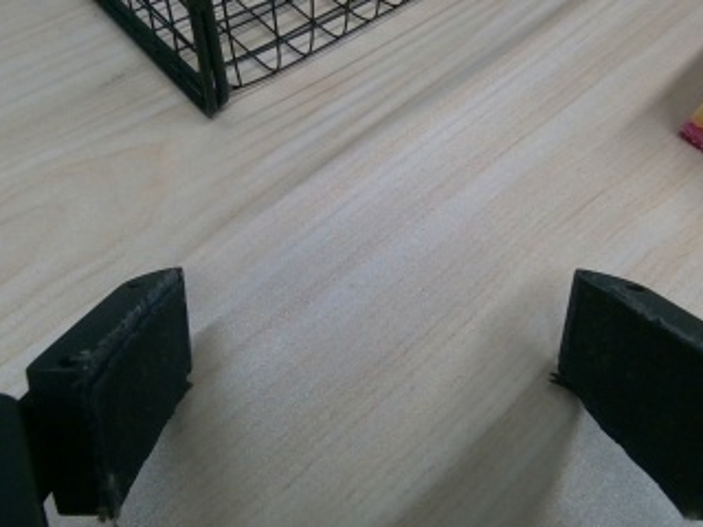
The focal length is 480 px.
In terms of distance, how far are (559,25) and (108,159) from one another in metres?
0.15

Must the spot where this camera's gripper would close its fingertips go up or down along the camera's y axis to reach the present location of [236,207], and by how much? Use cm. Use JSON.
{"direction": "up", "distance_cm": 2.2}

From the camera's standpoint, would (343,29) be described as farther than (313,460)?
Yes

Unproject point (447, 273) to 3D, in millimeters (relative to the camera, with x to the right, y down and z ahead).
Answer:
(23, 2, 117)

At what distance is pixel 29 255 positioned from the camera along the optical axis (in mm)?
116

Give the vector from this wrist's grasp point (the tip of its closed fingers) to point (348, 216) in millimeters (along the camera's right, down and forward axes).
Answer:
(-6, -20, 10)

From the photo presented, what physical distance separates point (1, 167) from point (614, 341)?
0.505 ft

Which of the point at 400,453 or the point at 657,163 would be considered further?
the point at 657,163

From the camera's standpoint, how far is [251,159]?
0.13m

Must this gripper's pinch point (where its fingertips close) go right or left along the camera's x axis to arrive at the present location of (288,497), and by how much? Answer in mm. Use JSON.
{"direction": "left", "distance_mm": 18}

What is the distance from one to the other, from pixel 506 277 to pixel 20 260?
12.0 centimetres

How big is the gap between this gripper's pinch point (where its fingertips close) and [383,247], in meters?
0.01

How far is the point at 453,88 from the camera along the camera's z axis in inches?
5.78

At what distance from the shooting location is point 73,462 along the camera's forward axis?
60 mm

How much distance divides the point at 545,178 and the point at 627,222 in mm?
23

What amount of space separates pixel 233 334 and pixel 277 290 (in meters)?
0.01

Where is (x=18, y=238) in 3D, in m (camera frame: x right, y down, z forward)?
(-0.085, -0.006, 0.118)

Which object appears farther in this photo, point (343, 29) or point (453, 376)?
point (343, 29)

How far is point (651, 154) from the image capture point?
0.448ft

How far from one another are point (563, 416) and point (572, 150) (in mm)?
75

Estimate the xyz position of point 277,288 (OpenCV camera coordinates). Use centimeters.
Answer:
(-1.8, 0.6, 11.4)

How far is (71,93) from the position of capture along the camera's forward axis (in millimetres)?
142

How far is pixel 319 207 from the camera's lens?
125mm

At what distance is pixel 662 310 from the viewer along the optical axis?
0.244ft

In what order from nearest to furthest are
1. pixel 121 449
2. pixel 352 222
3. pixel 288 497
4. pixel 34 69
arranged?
pixel 121 449 → pixel 288 497 → pixel 352 222 → pixel 34 69

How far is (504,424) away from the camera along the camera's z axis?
0.10m

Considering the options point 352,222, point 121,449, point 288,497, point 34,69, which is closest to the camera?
point 121,449
